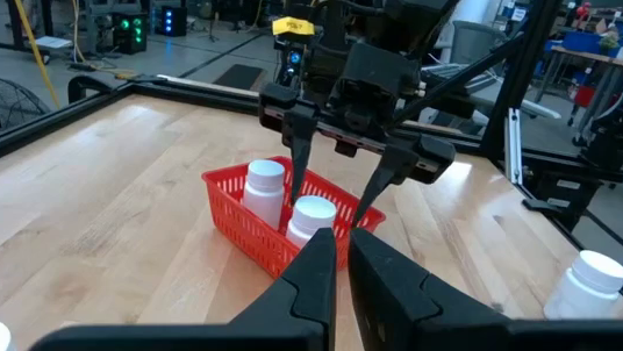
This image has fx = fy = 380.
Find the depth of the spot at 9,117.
1369 millimetres
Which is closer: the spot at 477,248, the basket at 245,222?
The basket at 245,222
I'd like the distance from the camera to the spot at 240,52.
4101 millimetres
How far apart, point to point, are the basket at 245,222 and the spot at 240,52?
4075 millimetres
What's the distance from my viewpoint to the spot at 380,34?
330 millimetres
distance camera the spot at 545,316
355 millimetres
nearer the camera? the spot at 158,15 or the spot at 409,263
The spot at 409,263
